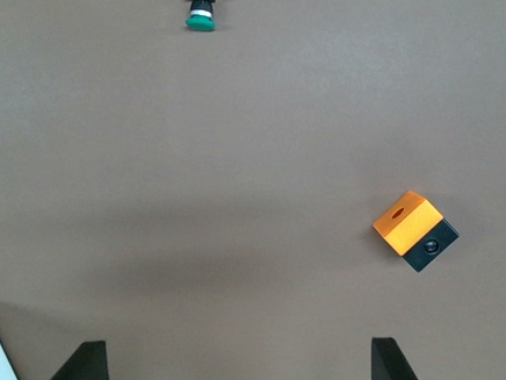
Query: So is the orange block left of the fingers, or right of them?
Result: right
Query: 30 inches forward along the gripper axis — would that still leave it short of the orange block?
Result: nope
